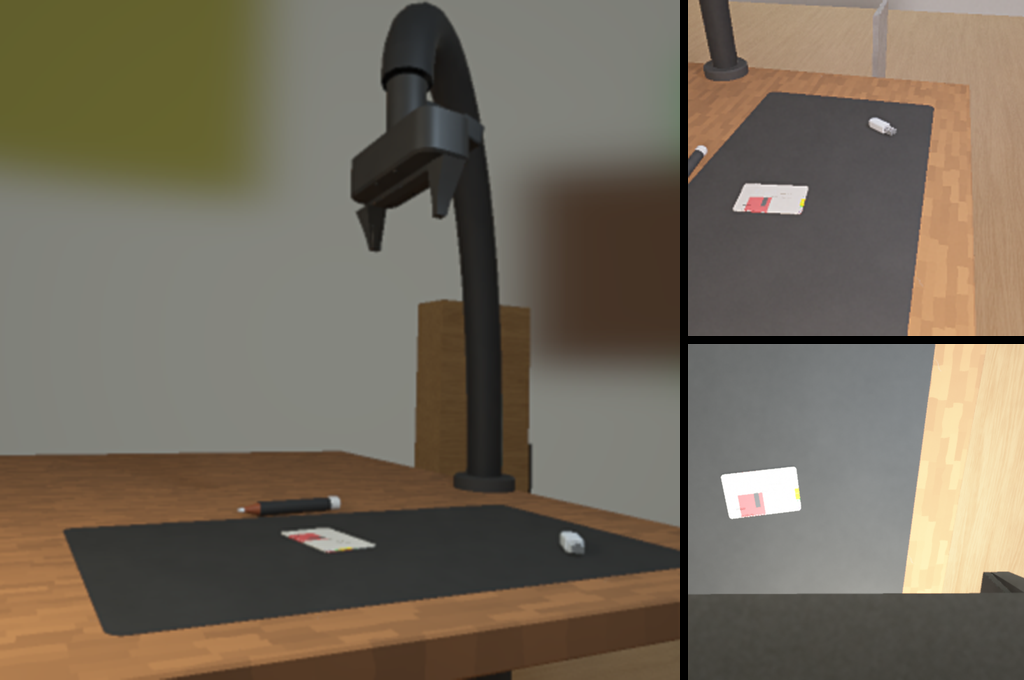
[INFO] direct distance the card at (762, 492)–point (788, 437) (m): 0.072
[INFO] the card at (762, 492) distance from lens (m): 0.385
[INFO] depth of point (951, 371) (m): 0.384
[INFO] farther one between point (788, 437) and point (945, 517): point (945, 517)
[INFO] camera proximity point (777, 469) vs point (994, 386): point (777, 469)
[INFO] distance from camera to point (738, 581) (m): 0.417
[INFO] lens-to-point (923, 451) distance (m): 0.409
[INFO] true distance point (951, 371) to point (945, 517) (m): 0.180
